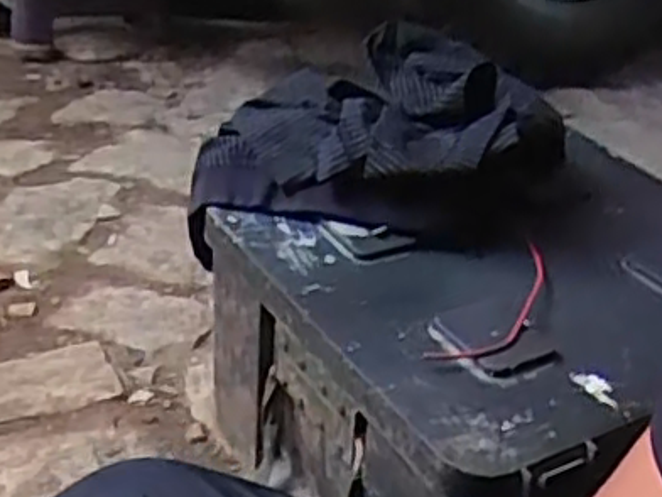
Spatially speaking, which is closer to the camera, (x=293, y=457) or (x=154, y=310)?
(x=293, y=457)

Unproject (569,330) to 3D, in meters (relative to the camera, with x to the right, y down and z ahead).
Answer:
(0.158, 0.054, 0.654)

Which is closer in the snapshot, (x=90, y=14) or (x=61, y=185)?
(x=61, y=185)

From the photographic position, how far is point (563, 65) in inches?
63.29

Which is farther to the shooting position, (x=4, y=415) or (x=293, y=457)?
(x=4, y=415)

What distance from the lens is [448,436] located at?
0.57 metres

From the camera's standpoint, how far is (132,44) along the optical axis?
5.623ft

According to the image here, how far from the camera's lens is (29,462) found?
83.4 cm

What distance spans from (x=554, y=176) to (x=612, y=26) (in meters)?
0.92

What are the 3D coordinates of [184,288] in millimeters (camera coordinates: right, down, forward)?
(-166, 45, 1126)

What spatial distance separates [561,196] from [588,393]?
23.4 cm

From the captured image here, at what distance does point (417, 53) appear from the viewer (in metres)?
0.85

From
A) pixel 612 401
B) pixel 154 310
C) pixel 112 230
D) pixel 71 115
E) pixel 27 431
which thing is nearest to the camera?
pixel 612 401

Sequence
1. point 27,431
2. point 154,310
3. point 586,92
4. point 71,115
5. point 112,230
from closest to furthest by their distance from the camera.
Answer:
1. point 27,431
2. point 154,310
3. point 112,230
4. point 71,115
5. point 586,92

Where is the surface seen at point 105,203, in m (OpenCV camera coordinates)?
(-0.285, -0.056, 1.255)

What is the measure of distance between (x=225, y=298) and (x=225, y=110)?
0.84 metres

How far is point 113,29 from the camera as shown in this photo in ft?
5.63

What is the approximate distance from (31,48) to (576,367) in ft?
4.16

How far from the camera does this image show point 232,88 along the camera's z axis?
5.329ft

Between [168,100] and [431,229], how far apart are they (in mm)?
942

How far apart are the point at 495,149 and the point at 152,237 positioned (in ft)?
1.93

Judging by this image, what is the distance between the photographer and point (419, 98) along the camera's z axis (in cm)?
78.5

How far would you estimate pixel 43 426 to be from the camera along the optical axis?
0.88 metres
